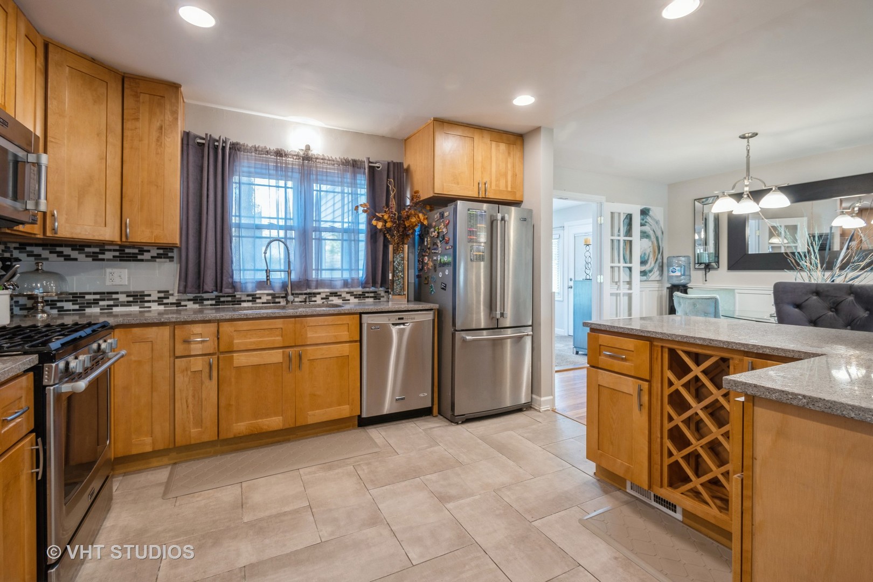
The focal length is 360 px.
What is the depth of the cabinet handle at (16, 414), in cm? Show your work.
Edge pixels: (3, 421), (29, 407)
Actual span ≈ 8.9 cm
Span in the image = √((29 - 3)² + (421 - 407)²) = 30 px
Distance from the camera = focal length × actual span / span in the image = 360 × 8.9 / 30 = 106.8 cm
